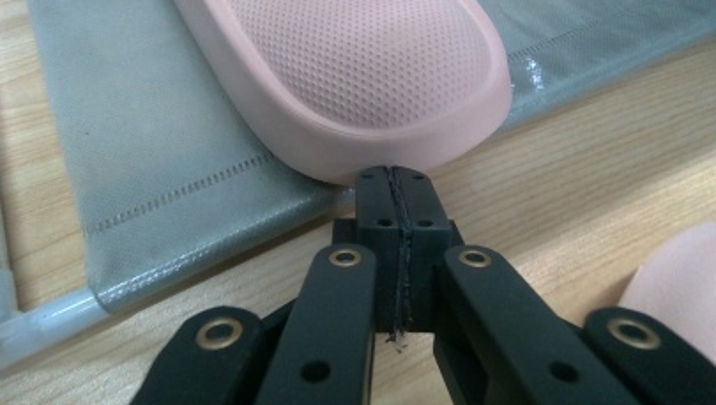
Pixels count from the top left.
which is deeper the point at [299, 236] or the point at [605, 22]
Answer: The farther one is the point at [605, 22].
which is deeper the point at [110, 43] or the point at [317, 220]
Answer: The farther one is the point at [110, 43].
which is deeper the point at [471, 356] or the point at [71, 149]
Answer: The farther one is the point at [71, 149].
